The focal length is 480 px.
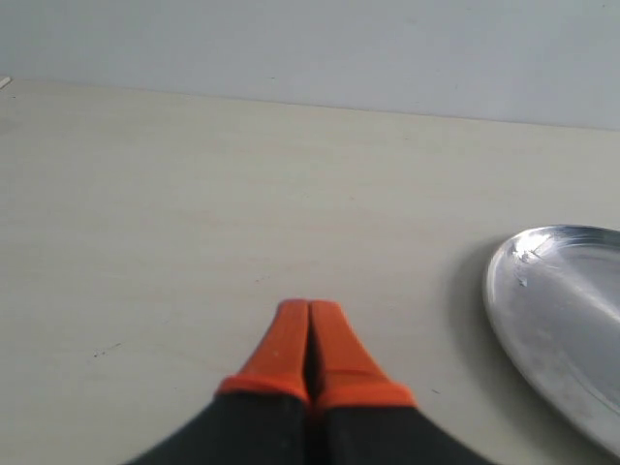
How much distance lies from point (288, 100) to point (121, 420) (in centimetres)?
48.0

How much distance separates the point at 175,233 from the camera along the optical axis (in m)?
0.412

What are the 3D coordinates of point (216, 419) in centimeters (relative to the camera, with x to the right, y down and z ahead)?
(-1.3, 2.9, 6.8)

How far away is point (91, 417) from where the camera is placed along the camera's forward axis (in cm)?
27.3

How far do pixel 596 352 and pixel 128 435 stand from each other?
313mm

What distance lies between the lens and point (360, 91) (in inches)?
25.75

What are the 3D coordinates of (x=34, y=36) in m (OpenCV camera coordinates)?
(-0.341, -0.217, 0.600)

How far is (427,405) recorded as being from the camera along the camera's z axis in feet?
0.978

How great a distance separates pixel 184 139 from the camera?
0.551m

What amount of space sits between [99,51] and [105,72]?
0.027 metres

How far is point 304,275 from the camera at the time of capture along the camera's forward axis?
0.384 m

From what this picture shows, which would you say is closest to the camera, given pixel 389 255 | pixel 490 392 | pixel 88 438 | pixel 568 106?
pixel 88 438

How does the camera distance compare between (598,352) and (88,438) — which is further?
(598,352)

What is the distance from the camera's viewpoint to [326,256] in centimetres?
40.5

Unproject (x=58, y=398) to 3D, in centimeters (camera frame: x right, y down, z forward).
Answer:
(-14.5, 10.9, 28.1)

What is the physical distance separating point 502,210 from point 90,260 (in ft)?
1.272

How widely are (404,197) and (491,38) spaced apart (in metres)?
0.273

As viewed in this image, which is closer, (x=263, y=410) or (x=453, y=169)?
(x=263, y=410)

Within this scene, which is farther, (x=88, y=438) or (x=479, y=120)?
(x=479, y=120)

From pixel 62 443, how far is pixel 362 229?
28.0cm

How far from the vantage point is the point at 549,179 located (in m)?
0.554

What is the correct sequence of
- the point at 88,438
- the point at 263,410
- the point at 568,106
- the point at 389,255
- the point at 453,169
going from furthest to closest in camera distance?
the point at 568,106, the point at 453,169, the point at 389,255, the point at 88,438, the point at 263,410

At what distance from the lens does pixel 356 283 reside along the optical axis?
1.253 feet
